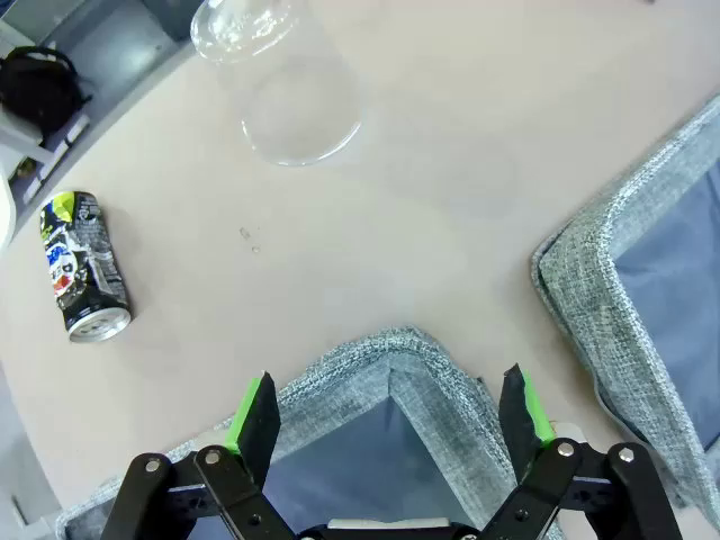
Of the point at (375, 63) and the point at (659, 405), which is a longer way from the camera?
The point at (375, 63).
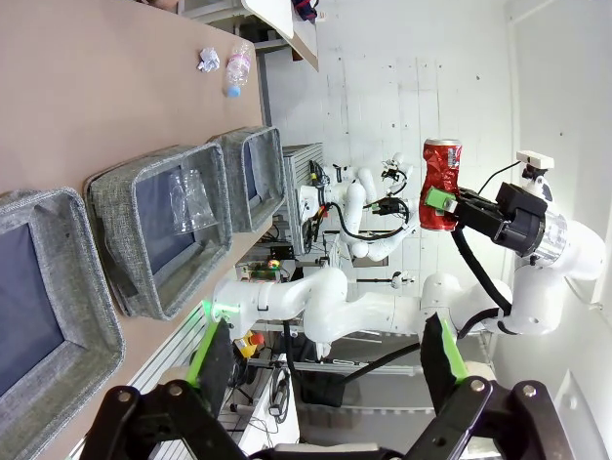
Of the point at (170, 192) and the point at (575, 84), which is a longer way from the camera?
The point at (575, 84).
